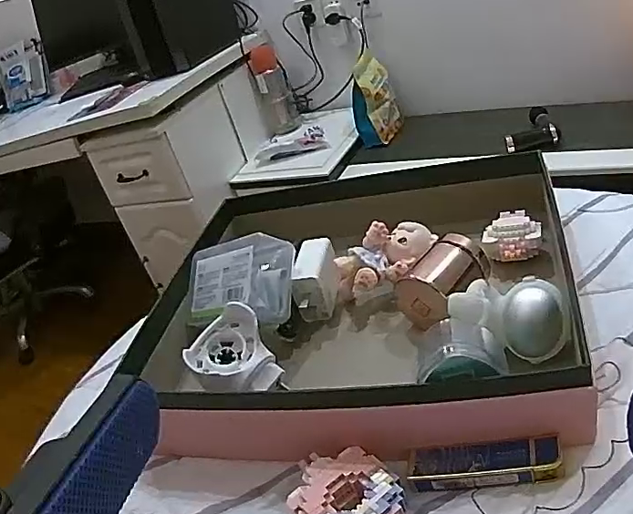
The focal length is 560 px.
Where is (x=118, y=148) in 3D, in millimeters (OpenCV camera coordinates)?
(-502, -264, 1335)

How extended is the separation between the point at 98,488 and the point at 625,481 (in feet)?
0.810

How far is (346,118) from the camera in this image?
1.546 metres

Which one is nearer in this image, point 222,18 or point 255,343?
point 255,343

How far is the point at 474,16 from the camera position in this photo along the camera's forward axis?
51.82 inches

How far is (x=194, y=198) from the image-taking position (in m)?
1.362

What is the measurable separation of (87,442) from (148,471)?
11.07 inches

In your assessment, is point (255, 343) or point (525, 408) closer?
point (525, 408)

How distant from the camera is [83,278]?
2.218m

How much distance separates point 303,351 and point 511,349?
0.147m

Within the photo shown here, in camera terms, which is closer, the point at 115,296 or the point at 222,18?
the point at 222,18

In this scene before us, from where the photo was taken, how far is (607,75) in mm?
1251

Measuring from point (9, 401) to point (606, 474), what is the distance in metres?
1.940

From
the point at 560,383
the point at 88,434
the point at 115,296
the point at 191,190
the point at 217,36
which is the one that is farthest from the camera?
the point at 115,296

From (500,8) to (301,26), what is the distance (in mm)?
570

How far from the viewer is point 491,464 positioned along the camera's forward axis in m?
0.260

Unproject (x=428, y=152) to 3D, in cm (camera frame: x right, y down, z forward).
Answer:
(26.7, -25.1, 132.4)

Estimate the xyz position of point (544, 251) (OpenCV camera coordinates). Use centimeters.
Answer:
(16.8, -0.3, 39.4)

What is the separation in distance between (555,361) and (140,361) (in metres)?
0.266

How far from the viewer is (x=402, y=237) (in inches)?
15.97

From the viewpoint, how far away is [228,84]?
4.786ft

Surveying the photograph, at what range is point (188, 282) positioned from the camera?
436mm

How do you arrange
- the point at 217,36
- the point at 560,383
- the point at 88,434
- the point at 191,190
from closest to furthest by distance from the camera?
1. the point at 88,434
2. the point at 560,383
3. the point at 191,190
4. the point at 217,36
